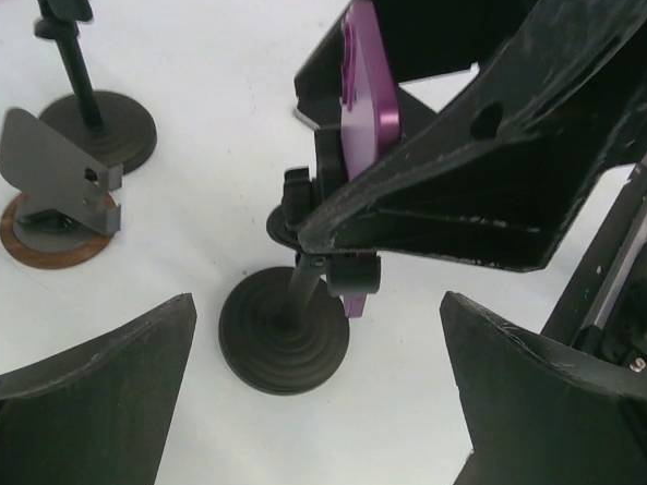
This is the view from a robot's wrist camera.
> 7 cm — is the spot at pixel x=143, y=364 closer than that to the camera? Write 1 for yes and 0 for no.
0
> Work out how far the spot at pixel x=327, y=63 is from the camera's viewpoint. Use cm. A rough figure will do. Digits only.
18
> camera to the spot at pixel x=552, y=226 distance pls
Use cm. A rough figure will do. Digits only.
12
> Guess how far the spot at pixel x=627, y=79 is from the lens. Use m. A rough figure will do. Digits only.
0.08
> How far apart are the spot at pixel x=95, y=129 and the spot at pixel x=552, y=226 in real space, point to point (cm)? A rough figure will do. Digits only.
43
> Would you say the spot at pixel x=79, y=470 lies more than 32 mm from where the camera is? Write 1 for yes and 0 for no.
1
